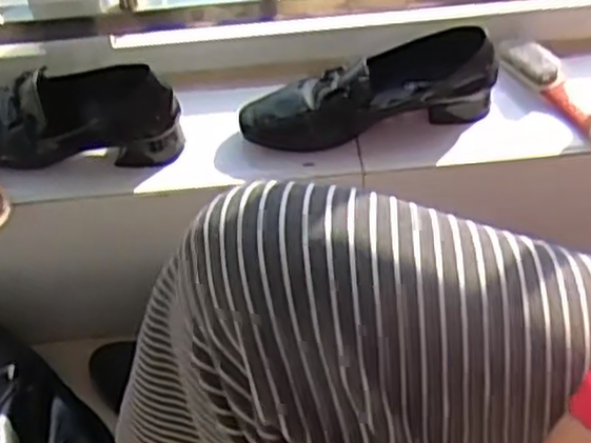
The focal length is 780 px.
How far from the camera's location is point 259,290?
0.360 m

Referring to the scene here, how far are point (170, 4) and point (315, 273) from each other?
438 mm

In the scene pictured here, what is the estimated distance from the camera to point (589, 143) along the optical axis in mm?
774

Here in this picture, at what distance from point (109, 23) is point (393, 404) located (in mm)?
507

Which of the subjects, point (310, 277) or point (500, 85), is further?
point (500, 85)

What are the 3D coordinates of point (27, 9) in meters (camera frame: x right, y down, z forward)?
(-0.263, -0.208, 0.762)

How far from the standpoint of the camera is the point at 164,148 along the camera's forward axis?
0.795 meters

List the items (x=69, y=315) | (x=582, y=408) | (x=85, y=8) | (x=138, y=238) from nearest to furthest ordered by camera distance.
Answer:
(x=582, y=408) < (x=85, y=8) < (x=138, y=238) < (x=69, y=315)

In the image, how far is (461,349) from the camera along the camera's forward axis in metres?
0.359

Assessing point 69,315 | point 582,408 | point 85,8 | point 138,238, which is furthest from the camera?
point 69,315

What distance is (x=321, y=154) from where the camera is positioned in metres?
0.793

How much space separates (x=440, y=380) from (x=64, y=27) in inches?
20.74

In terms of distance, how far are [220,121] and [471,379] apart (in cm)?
53.1

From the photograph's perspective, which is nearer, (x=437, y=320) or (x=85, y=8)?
(x=437, y=320)

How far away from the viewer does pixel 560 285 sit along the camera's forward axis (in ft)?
1.224

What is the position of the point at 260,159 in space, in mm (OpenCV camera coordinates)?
(-36, -64, 799)

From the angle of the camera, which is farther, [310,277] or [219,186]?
[219,186]

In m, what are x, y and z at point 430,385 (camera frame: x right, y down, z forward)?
(0.061, 0.074, 0.357)

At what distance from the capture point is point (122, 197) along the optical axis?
30.58 inches

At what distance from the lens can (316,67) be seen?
882mm

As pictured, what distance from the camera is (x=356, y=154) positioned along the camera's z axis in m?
0.786

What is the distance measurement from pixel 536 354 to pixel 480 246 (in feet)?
0.181

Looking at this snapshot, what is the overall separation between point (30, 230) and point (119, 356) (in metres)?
0.192
